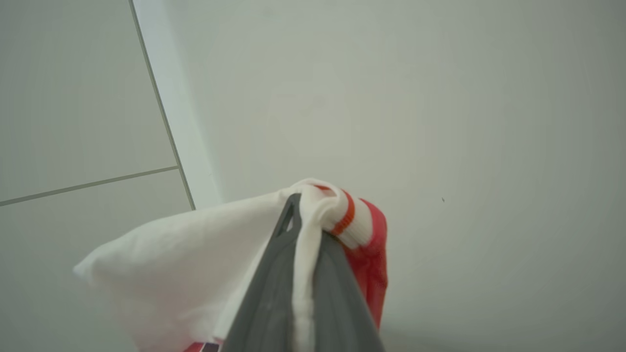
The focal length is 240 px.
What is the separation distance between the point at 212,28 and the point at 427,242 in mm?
791

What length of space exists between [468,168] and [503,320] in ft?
0.999

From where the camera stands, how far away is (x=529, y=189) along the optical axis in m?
0.377

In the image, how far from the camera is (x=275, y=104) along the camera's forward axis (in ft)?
2.216

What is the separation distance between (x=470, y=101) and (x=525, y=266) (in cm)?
30.2

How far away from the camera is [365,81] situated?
0.499 m

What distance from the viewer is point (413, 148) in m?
0.483

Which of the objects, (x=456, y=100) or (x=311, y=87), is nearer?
(x=456, y=100)

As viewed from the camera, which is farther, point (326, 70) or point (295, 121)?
point (295, 121)

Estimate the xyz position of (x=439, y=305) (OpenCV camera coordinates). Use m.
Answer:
(0.282, 0.248, 0.531)

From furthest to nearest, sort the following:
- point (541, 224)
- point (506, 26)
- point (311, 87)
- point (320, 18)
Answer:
point (311, 87) > point (320, 18) > point (541, 224) > point (506, 26)

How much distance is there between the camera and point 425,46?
41.3 cm

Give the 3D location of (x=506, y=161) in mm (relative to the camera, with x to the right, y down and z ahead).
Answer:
(319, -56, 389)

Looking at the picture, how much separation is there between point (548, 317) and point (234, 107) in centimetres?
86.3

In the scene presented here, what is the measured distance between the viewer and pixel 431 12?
39.0 cm

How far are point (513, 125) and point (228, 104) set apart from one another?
27.09 inches

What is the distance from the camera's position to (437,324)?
54.4 centimetres

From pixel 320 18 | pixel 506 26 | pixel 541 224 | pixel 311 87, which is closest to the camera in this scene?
pixel 506 26

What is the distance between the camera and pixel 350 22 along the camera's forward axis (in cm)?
47.5

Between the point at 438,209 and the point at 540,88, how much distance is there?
0.824 ft

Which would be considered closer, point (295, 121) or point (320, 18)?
point (320, 18)

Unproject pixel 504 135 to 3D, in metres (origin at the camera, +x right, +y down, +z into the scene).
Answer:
(0.311, -0.096, 0.381)

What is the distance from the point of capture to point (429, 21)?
39.6 cm
